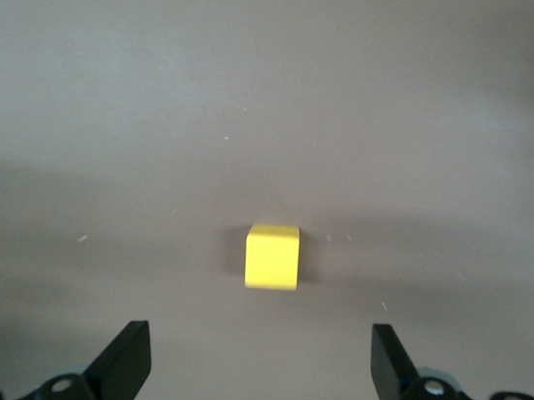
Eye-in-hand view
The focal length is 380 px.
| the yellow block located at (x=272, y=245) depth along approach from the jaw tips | 7 in. |
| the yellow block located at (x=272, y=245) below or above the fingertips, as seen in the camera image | Above. |
